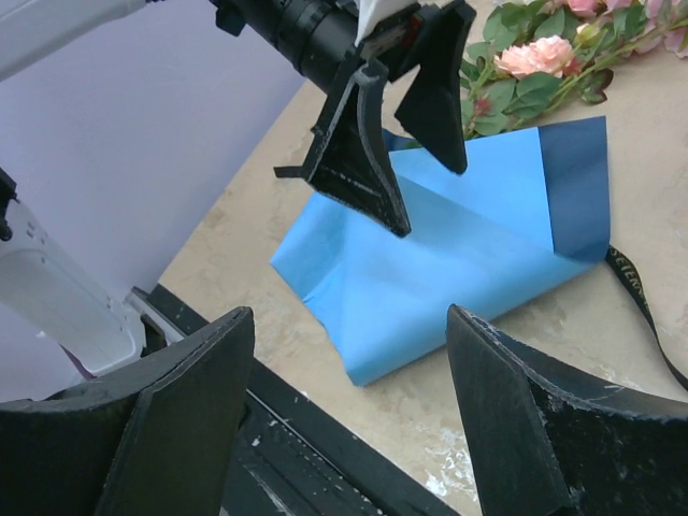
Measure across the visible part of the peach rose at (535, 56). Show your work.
Actual size ~ 8.9 cm
Opposite edges: (494, 59), (573, 55)
Apparent size = sqrt((573 - 494)**2 + (59 - 55)**2) = 79 px
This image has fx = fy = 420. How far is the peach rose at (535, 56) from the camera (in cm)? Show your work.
Depth = focal length * actual size / apparent size = 420 * 8.9 / 79 = 47.3 cm
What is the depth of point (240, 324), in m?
0.129
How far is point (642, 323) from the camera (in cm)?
37.5
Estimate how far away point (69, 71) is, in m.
0.589
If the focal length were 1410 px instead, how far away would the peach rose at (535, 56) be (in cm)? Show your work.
Depth = focal length * actual size / apparent size = 1410 * 8.9 / 79 = 158.8 cm
